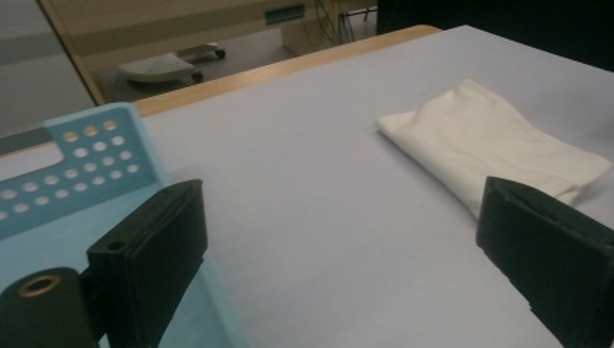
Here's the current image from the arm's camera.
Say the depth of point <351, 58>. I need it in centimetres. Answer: 51.7
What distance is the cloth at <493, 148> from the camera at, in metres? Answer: 0.333
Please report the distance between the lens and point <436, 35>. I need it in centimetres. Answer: 58.4
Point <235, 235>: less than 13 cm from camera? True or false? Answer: False.
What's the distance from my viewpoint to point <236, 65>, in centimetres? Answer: 186.7
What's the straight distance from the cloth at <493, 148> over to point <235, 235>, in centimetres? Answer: 27.9
